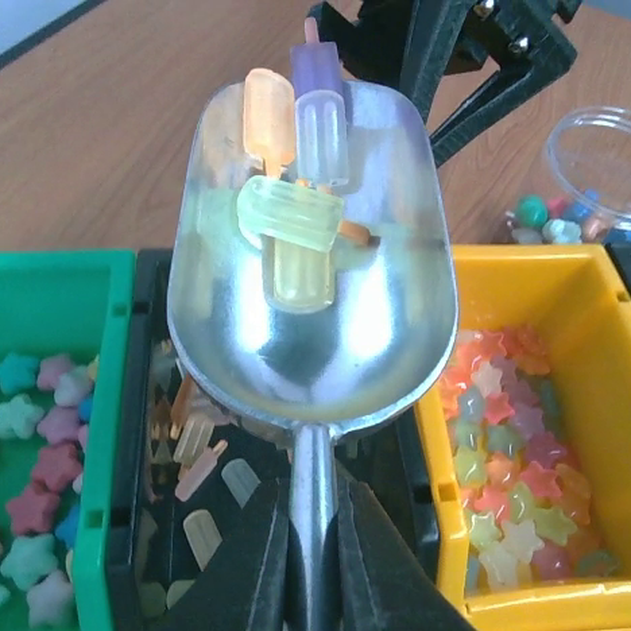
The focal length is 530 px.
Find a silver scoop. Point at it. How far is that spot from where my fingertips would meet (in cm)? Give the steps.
Where the fingertips would meet: pixel (314, 516), depth ≈ 9.5 cm
Silver scoop: pixel (310, 380), depth ≈ 10.3 cm
Forward = object depth - fingertip depth = 10.3 - 9.5 = 0.8 cm
Right of the fingertips ≈ -0.1 cm
Down from the fingertips ≈ -2.4 cm
Distance = sqrt(forward^2 + right^2 + down^2) = sqrt(0.8^2 + (-0.1)^2 + (-2.4)^2) = 2.5 cm
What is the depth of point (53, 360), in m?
0.28
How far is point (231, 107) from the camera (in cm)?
13.3
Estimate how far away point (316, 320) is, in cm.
10.9
